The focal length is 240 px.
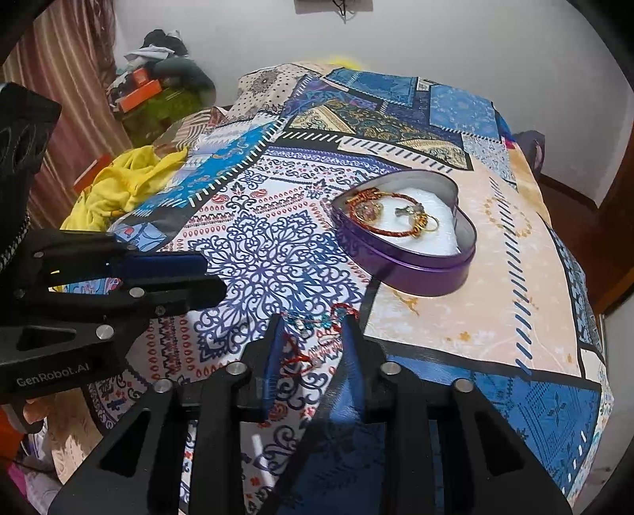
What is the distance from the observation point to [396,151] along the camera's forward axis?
0.243m

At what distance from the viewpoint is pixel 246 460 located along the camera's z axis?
0.289 ft

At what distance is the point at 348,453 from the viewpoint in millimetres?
89

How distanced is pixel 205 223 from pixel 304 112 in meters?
0.220

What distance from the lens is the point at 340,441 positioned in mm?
94

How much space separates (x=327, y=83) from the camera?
47.4 centimetres

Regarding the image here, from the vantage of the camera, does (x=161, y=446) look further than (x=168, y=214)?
No

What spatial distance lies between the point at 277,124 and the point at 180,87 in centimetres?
152.9

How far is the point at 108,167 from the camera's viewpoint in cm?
43.5

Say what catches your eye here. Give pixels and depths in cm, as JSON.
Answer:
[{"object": "patchwork bedspread", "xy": [277, 253], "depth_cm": 18.2}, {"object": "yellow cloth", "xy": [123, 185], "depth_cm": 47.4}, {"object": "purple heart-shaped tin", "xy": [412, 273], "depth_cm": 13.1}]

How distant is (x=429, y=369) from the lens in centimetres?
10.5

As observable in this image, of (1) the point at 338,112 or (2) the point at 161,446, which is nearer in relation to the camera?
(2) the point at 161,446

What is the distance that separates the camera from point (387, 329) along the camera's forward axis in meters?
0.128

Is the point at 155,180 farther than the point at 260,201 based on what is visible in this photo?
Yes

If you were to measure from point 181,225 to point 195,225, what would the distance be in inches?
0.52

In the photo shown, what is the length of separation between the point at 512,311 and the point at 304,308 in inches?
5.33

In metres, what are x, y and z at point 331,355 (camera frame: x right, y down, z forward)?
(0.012, 0.051, 0.126)

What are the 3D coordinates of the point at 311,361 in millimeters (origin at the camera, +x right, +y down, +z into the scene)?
(2, 54, 126)
